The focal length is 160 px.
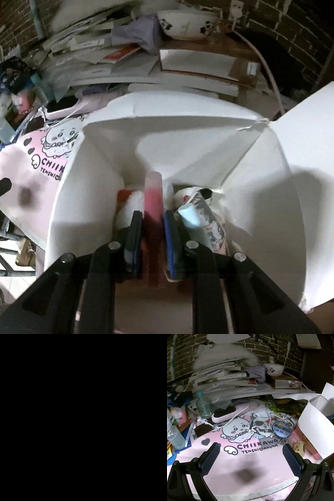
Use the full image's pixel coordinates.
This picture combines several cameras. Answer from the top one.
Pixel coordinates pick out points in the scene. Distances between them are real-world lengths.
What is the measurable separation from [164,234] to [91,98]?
0.30m

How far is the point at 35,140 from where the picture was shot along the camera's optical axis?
9.38 inches

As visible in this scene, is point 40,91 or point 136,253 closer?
point 136,253

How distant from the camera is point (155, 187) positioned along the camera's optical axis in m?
0.14

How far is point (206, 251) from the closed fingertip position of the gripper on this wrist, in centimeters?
6.0

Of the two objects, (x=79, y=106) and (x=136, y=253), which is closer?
(x=136, y=253)

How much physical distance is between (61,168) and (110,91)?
18.8 cm

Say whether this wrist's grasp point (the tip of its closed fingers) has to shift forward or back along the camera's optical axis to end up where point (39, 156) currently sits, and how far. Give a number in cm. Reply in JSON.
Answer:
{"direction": "forward", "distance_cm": 9.8}

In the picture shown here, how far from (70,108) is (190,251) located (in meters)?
0.33

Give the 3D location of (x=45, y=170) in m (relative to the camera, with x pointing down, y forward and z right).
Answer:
(0.003, 0.217, -0.215)

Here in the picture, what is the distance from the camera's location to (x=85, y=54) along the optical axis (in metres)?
0.22

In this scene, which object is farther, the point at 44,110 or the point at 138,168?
the point at 44,110

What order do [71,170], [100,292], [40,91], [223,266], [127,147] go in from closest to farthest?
[100,292] < [223,266] < [71,170] < [127,147] < [40,91]

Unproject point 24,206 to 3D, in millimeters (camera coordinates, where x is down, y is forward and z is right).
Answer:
(66, 179, -245)

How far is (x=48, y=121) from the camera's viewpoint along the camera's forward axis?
0.26m

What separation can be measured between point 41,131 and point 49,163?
0.308 feet

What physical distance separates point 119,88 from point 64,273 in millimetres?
331

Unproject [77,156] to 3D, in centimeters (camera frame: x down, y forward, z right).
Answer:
(-0.9, 11.5, -7.4)

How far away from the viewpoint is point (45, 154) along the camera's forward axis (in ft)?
0.75

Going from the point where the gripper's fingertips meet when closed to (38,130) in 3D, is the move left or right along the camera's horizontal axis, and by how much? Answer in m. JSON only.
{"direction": "left", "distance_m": 0.268}

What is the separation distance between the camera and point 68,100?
0.890 feet

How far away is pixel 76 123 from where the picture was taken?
0.26 m

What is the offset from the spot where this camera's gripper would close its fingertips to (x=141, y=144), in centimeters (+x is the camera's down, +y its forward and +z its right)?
(-6.7, 3.6, -1.7)

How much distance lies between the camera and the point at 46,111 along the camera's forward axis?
25.9 centimetres

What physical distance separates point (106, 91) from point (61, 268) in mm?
326

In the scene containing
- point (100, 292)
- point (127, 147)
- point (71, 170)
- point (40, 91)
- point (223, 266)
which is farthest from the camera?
point (40, 91)

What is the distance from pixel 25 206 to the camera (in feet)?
0.59
